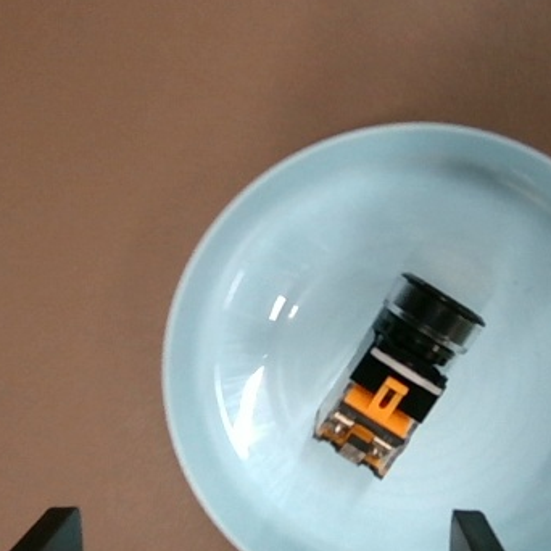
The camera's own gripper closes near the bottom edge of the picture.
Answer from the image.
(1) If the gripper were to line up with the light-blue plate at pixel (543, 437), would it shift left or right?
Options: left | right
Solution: right
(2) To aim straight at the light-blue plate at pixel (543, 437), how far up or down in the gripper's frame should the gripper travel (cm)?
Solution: 0.7 cm up
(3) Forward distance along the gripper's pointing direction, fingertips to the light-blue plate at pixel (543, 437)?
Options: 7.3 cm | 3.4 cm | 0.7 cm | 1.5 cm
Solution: 7.3 cm
